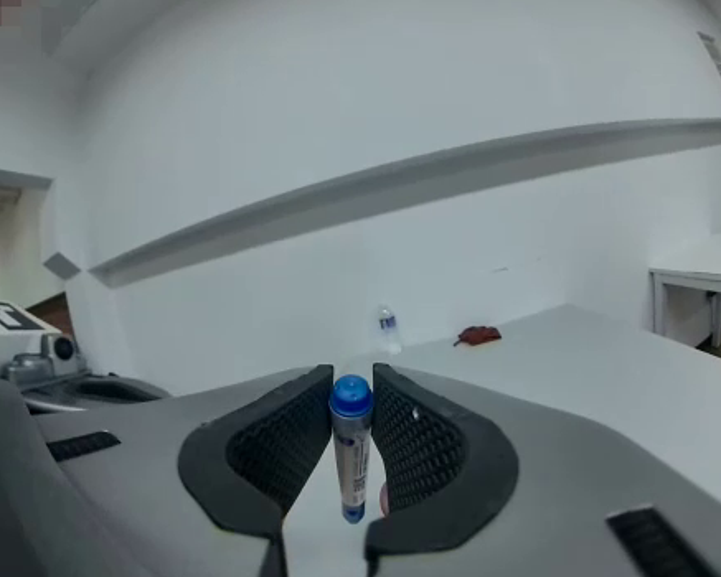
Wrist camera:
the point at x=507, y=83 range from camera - 65.2 cm
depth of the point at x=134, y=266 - 105.1 cm
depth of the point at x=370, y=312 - 99.8 cm
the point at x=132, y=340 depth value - 116.2 cm
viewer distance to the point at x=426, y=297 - 97.1 cm
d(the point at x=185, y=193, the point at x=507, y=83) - 134.0 cm
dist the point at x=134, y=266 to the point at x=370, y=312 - 126.9 cm
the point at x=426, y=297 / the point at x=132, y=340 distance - 163.4 cm
